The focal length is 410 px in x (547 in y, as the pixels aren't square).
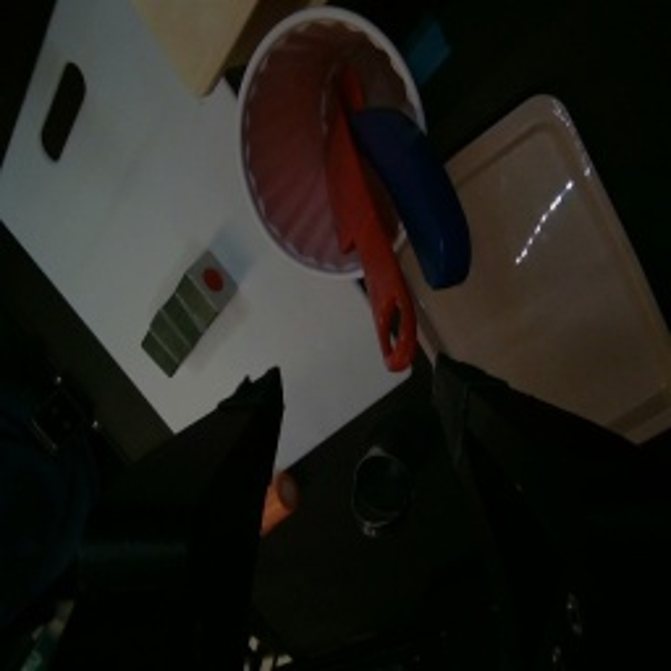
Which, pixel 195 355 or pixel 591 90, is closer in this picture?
pixel 591 90

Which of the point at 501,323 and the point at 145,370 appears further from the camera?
the point at 145,370

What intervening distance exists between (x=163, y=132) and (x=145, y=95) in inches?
0.96

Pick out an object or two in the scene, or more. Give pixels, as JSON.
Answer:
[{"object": "red knife", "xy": [365, 239]}]

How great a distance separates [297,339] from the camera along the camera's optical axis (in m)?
0.389

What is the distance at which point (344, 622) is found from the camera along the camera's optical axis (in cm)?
55.9

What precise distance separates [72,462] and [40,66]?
1.197 ft

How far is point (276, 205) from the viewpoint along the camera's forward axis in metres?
0.245

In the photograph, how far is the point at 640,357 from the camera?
0.311m

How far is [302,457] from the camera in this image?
0.452 m

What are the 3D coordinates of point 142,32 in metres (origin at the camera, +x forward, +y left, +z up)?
(0.315, 0.152, 0.177)

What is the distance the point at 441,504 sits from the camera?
423 mm

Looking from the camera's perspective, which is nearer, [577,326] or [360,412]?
[577,326]

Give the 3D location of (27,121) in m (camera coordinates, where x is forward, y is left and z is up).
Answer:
(0.377, 0.289, 0.149)

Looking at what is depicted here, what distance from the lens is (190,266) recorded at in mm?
390

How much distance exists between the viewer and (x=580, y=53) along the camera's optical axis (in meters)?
0.250

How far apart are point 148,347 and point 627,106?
15.83 inches

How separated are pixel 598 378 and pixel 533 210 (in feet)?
0.397
